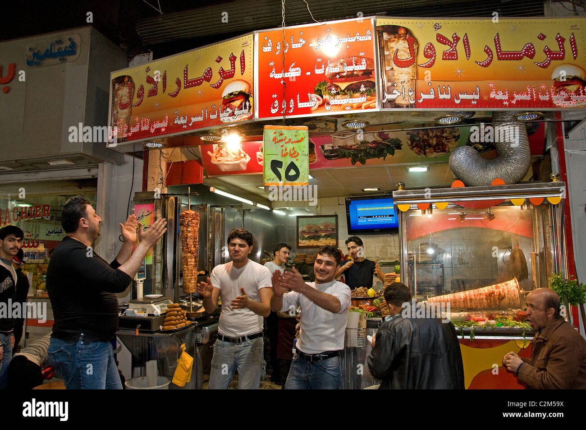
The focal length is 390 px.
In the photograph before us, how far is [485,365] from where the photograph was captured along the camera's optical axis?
16.4 ft

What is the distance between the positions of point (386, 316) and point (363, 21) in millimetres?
3743

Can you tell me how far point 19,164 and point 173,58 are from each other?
13.2ft

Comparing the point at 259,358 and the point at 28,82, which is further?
the point at 28,82

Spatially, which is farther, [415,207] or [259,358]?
[415,207]

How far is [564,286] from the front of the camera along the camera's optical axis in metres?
4.96

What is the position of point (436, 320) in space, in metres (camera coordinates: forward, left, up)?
(3.29, -1.20, -0.88)

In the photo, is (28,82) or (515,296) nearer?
(515,296)

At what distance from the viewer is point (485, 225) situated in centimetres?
597

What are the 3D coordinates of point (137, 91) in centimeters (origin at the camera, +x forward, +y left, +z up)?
(612, 242, 192)

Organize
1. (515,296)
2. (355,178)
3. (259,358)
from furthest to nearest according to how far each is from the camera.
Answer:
(355,178) → (515,296) → (259,358)

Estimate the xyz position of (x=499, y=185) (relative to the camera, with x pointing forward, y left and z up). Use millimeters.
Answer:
(5230, -2745, 389)

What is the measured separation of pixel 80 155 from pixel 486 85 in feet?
21.5

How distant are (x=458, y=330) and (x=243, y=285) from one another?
9.23ft

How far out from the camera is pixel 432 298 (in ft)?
18.7

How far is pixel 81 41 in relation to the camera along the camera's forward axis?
23.0 ft

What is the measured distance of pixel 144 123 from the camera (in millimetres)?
5953

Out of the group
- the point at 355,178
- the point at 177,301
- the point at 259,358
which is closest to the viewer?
the point at 259,358

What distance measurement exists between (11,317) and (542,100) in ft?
22.6

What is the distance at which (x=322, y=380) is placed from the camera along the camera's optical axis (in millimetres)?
3883

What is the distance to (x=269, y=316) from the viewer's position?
731 centimetres

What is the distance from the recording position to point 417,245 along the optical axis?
593 cm

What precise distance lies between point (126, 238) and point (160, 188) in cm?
359
